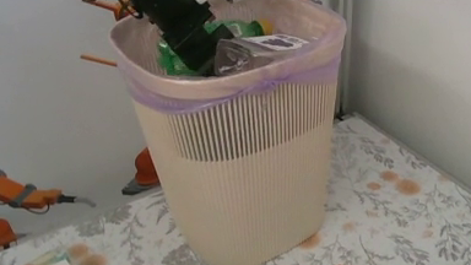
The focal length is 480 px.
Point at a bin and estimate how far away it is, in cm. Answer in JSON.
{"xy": [238, 144], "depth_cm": 51.9}
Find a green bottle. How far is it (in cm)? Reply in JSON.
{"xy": [173, 64], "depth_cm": 55.3}
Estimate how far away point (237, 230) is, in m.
0.61
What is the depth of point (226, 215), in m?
0.59
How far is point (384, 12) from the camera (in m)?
0.89
